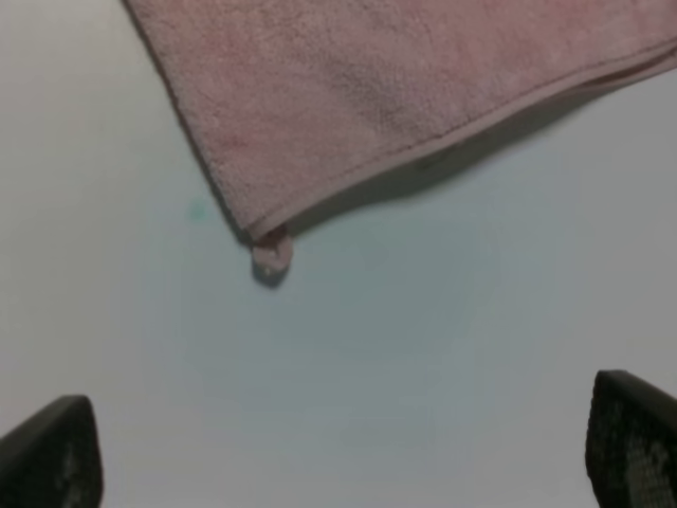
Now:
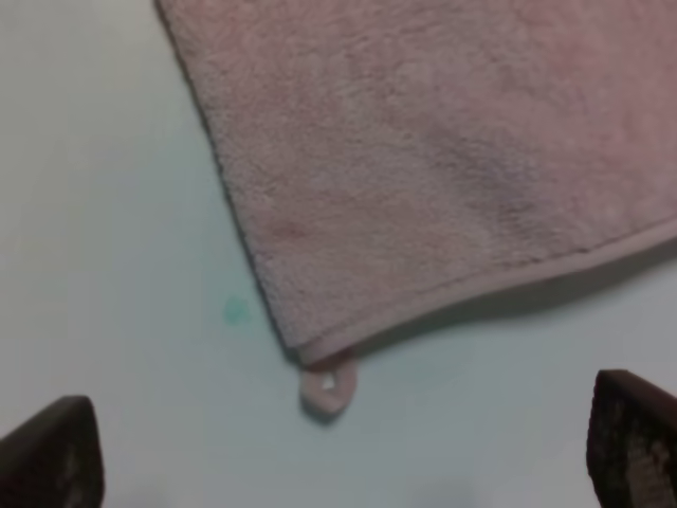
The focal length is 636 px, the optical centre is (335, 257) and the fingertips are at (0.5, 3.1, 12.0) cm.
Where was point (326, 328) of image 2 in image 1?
[268, 209]
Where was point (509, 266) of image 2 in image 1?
[391, 153]
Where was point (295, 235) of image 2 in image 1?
[238, 145]
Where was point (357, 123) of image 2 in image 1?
[273, 60]
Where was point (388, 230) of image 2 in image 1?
[304, 137]
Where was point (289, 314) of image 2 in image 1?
[240, 202]
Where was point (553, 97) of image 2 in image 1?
[409, 31]
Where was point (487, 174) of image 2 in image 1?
[369, 89]
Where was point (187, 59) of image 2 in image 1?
[143, 20]
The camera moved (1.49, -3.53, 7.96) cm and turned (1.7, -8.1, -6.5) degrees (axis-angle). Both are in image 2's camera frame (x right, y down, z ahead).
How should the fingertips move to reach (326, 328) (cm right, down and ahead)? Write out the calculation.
Same point in image 1: (268, 209)
Lens distortion: small
Corrected for the turn = (268, 209) rotated by (-1.7, 8.1, 6.5) degrees = (363, 226)
Disparity in y = 226 - 328 = -102 px
Pixels from centre = 226 - 257 = -31 px
Depth = (focal length * move down - pixels from centre * move ahead) / disparity = (636 * (-3.53) - (-31) * 7.96) / (-102) = (-2245.08 - (-246.76)) / (-102) = -1998.32 / (-102) = 19.6 cm
Right of the camera = (x - centre x) * depth / focal length = (326 - 335) * 19.6 / 636 = -0.3 cm
Down from the camera = (y - centre y) * depth / focal length = (328 - 257) * 19.6 / 636 = 2.2 cm
Offset = (right, down, depth) - fingertips = (-0.3, 2.2, 19.6) - (0.5, 3.1, 12.0) = (-0.8, -0.9, 7.6) cm
Is that point where the fingertips would close? no
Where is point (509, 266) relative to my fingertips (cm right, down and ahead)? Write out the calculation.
Same point in image 1: (391, 153)
Lens distortion: small
Corrected for the turn = (391, 153) rotated by (-1.7, 8.1, 6.5) degrees = (493, 182)
Disparity in y = 182 - 266 = -84 px
Pixels from centre = 182 - 257 = -75 px
Depth = (focal length * move down - pixels from centre * move ahead) / disparity = (636 * (-3.53) - (-75) * 7.96) / (-84) = (-2245.08 - (-597)) / (-84) = -1648.08 / (-84) = 19.6 cm
Right of the camera = (x - centre x) * depth / focal length = (509 - 335) * 19.6 / 636 = 5.4 cm
Down from the camera = (y - centre y) * depth / focal length = (266 - 257) * 19.6 / 636 = 0.3 cm
Offset = (right, down, depth) - fingertips = (5.4, 0.3, 19.6) - (0.5, 3.1, 12.0) = (4.9, -2.8, 7.6) cm
Is that point where the fingertips would close? no
